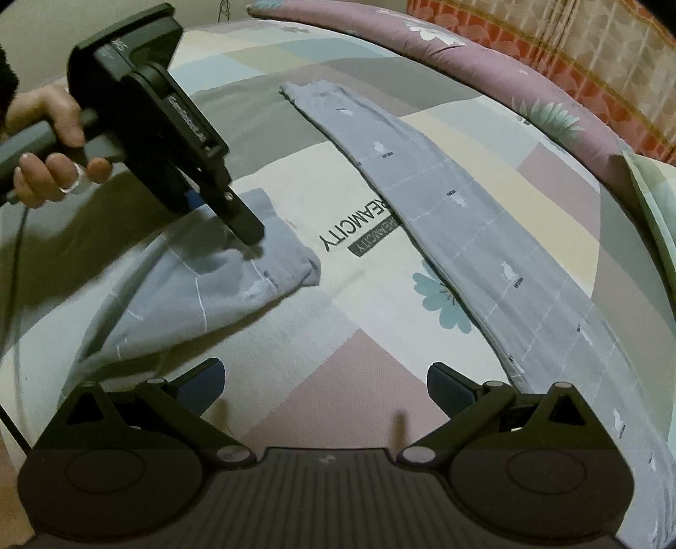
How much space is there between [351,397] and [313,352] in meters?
0.04

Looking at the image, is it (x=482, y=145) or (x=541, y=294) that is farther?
(x=482, y=145)

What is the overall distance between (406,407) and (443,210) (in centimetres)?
19.1

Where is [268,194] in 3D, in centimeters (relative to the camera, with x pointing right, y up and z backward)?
(-5.7, 8.1, -25.6)

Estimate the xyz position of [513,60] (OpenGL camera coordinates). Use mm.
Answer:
(513, 662, -618)

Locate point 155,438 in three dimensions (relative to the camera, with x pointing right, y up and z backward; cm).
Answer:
(-4.0, -3.3, -5.5)

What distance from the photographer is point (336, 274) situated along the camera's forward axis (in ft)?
0.73

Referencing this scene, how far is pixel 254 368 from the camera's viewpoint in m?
0.18

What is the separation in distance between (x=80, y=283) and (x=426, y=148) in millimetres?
382

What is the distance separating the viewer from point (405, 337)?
0.673 feet

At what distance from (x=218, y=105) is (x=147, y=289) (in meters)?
0.28

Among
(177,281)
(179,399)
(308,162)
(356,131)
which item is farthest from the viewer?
(356,131)

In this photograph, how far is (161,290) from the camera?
18.5 cm

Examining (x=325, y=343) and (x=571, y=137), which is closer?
(x=325, y=343)

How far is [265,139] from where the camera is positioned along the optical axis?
11.92 inches

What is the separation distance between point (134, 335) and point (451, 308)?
0.22m

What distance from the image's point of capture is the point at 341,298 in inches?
8.36

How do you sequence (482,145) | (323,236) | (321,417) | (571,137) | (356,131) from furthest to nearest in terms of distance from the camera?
(571,137) → (482,145) → (356,131) → (323,236) → (321,417)

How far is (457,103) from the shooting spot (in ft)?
1.63

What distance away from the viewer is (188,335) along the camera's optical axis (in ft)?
0.56

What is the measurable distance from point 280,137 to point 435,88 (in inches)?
16.35

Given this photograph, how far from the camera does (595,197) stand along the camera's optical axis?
436mm

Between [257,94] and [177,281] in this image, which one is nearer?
[177,281]
